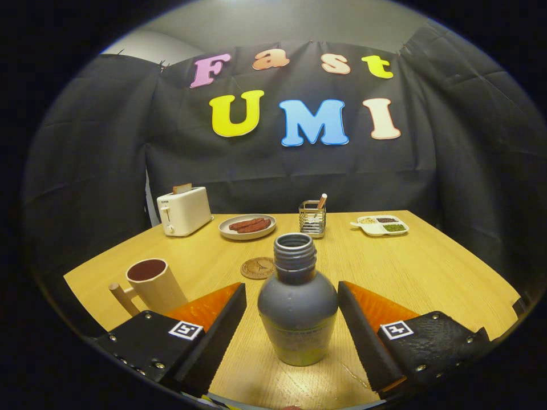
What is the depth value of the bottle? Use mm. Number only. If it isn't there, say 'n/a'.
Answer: 102
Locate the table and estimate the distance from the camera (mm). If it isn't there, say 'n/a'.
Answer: x=439, y=273, 232 mm
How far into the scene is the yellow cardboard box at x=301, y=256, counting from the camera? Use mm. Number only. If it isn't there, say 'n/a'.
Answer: n/a
